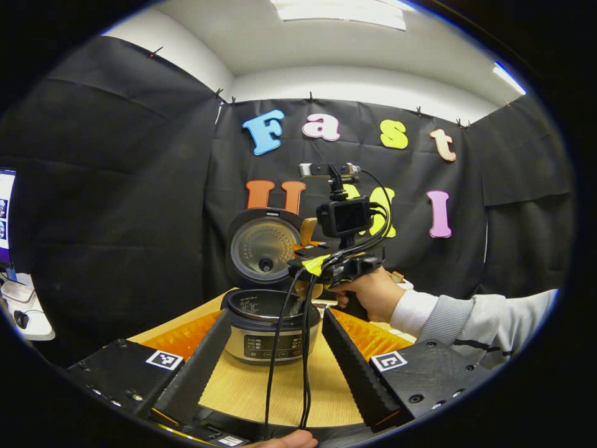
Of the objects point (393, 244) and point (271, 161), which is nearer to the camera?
point (393, 244)

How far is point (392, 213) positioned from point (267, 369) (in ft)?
3.006

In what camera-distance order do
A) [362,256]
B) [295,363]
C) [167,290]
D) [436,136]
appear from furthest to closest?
1. [436,136]
2. [167,290]
3. [295,363]
4. [362,256]

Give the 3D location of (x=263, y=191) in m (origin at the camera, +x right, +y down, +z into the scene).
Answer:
(-0.184, -0.196, 1.042)

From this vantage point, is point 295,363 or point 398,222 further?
point 398,222

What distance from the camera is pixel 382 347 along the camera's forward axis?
3.26 inches

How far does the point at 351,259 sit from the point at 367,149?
96.6cm

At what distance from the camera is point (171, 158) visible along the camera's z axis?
2.622 feet

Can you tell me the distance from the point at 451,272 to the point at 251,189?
123.1cm

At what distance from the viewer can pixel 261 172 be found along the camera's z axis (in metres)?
1.065

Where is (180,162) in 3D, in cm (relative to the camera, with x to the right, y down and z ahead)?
(-60.9, -36.5, 85.3)

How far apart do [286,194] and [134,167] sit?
775 millimetres

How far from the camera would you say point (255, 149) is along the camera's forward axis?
42.95 inches

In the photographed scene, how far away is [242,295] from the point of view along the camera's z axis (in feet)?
1.463

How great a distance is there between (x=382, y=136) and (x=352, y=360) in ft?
3.977

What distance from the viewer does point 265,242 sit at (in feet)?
1.591

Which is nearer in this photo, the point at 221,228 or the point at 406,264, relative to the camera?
the point at 406,264

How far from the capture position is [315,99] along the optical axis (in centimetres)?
107.6

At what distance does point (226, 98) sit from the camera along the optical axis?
3.981ft

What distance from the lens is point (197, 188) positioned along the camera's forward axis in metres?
0.982

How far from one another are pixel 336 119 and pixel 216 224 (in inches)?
39.15

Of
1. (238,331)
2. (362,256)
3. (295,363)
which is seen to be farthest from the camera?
(295,363)

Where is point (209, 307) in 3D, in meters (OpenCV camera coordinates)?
(-0.310, 0.337, 0.593)
